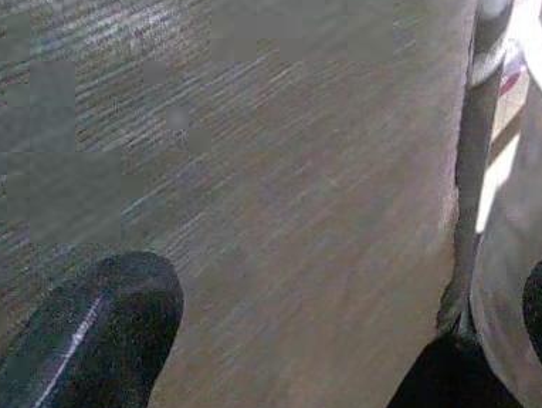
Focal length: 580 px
(1) The spot seen at (159, 93) is it farther from camera than pixel (111, 293)? Yes or no?
Solution: Yes.
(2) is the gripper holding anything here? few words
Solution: Nothing that I can see
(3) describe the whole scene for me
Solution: A grey-brown surface with fine diagonal streaks fills most of the view, with black gripper parts along the bottom and at the right edge. On the right there's a narrow dark upright strip, a curved greyish shape and a bright white patch. The image is grainy, so it's hard to say what those things on the right are.
(4) Note to self: check how much farther pixel (539, 196) is from the camera than pixel (294, 289).
Solution: About 211 mm.
(5) How far does pixel (117, 276) lie from the point of view of this shot?
Solution: About 88 mm.
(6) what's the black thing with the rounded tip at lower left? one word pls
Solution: Finger
